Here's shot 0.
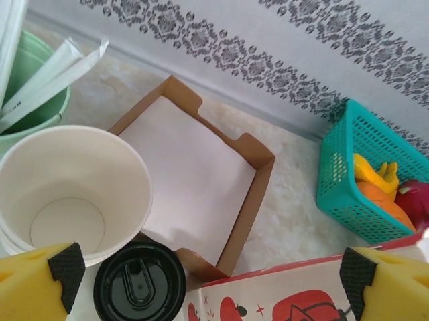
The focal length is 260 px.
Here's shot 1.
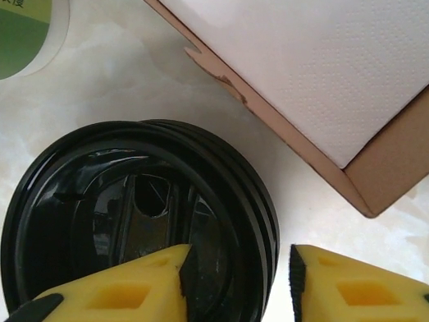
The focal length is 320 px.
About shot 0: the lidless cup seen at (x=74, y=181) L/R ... Left.
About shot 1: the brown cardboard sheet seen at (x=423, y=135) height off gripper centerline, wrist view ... 3.5 centimetres up.
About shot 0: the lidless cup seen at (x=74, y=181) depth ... 22.3 centimetres.
